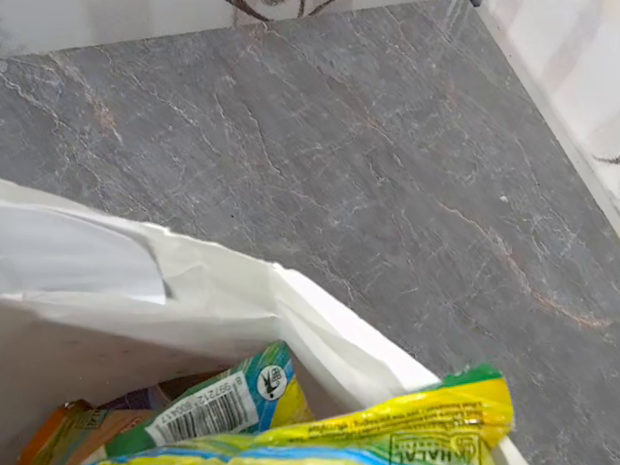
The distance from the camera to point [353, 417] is 0.12 meters.
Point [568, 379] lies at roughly 0.40 meters from the camera.
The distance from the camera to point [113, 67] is 0.48 meters.
